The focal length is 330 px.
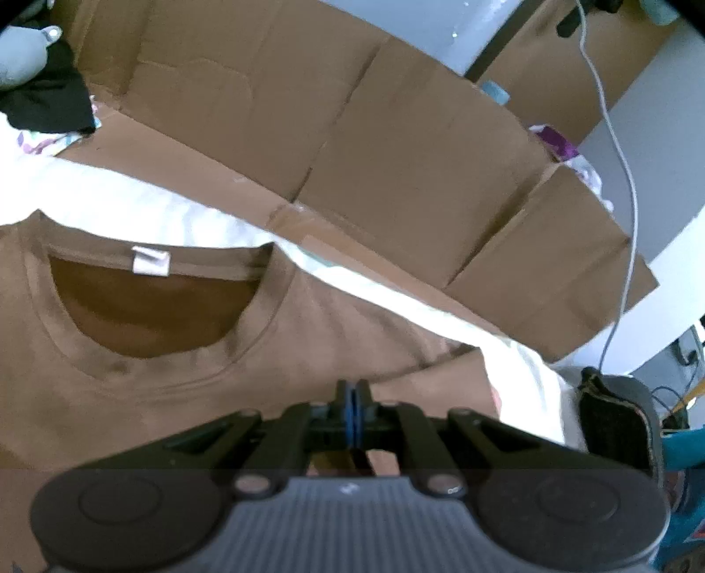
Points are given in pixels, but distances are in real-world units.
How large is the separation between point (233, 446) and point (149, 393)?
0.337 feet

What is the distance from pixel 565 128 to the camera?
0.463 metres

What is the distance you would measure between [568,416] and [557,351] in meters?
0.106

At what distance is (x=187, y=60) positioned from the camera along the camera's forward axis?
259 millimetres

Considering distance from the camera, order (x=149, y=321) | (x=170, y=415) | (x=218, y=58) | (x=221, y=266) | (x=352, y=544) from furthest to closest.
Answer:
1. (x=218, y=58)
2. (x=221, y=266)
3. (x=149, y=321)
4. (x=170, y=415)
5. (x=352, y=544)

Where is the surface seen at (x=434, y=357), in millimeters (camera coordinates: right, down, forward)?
(74, 44, 270)

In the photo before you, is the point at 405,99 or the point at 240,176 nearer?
the point at 405,99

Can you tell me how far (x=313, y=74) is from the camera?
26.2 centimetres

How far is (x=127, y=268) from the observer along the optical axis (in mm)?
174

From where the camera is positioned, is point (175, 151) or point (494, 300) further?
point (494, 300)

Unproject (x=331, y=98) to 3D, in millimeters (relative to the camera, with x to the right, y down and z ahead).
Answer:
(-17, -207, 277)

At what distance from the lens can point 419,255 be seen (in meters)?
0.366

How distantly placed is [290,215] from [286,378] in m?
0.208

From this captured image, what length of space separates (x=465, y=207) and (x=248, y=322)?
9.88 inches

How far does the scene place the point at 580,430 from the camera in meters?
0.330

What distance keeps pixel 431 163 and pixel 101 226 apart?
301mm

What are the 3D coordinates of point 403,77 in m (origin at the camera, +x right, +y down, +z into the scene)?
(0.053, -0.217, 0.249)

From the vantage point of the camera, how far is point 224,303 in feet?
0.661

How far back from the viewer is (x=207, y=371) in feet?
0.549

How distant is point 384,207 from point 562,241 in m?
0.207

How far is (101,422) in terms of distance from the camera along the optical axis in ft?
0.389

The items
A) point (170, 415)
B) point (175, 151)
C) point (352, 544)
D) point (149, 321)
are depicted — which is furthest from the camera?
point (175, 151)
